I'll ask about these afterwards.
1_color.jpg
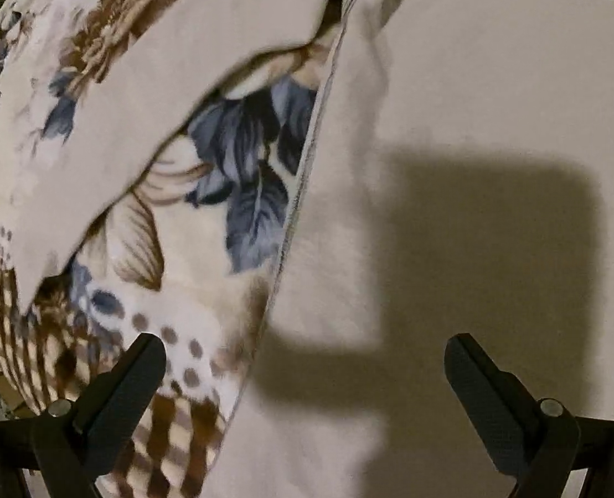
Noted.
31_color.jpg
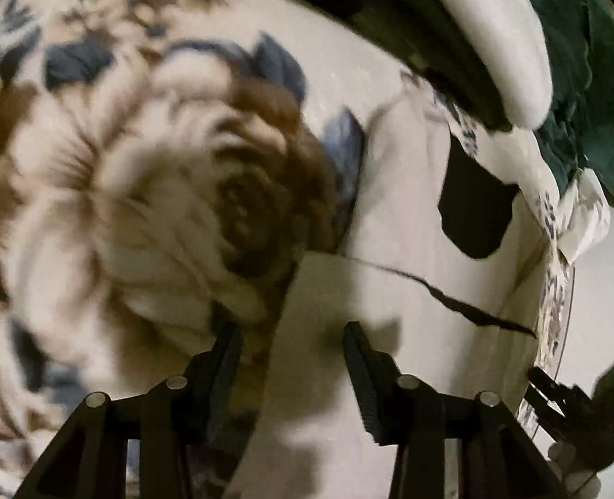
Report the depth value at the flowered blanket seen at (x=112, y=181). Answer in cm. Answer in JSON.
{"value_cm": 10.2}
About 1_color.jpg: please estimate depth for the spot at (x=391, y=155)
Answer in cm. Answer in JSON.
{"value_cm": 15.3}
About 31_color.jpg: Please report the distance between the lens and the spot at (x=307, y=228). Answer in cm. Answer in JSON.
{"value_cm": 15.3}
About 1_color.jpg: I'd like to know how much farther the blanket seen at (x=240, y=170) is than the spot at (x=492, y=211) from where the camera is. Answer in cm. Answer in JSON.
{"value_cm": 3.2}
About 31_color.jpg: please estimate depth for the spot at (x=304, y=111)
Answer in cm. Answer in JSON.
{"value_cm": 17.5}
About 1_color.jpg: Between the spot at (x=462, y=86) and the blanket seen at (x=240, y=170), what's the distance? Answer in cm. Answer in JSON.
{"value_cm": 12.4}
